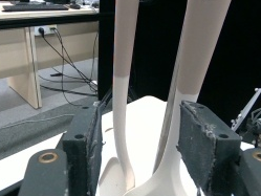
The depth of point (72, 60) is 6.0 ft.
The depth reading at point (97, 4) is 6.1 ft.
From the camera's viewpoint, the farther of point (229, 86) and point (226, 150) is point (229, 86).
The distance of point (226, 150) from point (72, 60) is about 6.1 ft.
